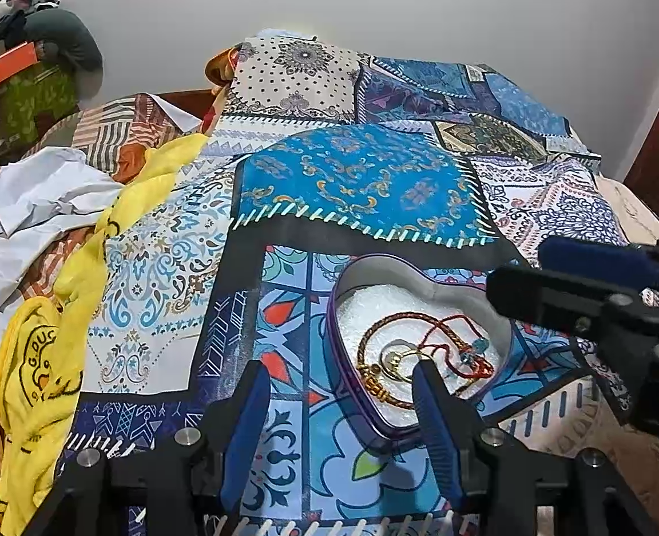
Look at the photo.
Compute the depth of the point at x=258, y=61 in camera coordinates. [cm]
=> Approximately 54.1 cm.
As seen in the photo, which lies farther from the camera: the point at x=268, y=305 or the point at x=571, y=182?
=> The point at x=571, y=182.
Need depth of the point at x=104, y=47 from the camera. [cm]
=> Approximately 108.9 cm.
How much depth separates the point at x=380, y=259 from the point at x=347, y=65, in cm?
=> Approximately 38.5 cm.
Depth reading at the point at x=293, y=24, in cm?
=> Approximately 118.1 cm.
